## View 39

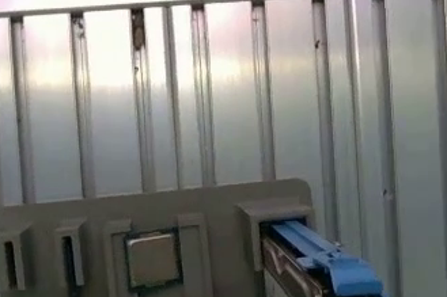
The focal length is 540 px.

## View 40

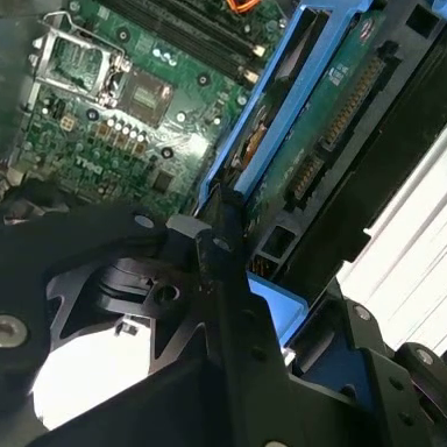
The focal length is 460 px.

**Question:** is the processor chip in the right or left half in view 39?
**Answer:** left

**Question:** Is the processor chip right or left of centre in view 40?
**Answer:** left

